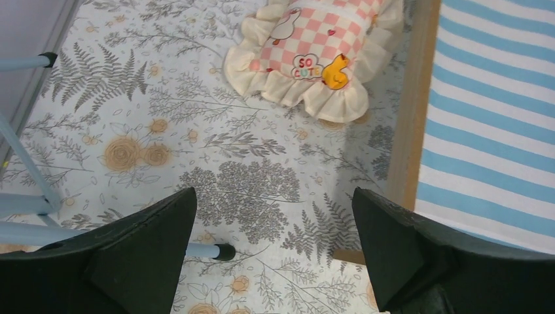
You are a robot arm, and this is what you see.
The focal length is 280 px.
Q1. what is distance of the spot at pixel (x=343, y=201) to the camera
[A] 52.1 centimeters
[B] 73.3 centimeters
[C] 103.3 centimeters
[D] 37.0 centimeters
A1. [D]

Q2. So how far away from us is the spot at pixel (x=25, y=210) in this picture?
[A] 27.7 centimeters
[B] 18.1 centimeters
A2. [A]

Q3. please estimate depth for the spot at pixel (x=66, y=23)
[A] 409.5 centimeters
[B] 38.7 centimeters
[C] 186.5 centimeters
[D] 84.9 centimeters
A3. [B]

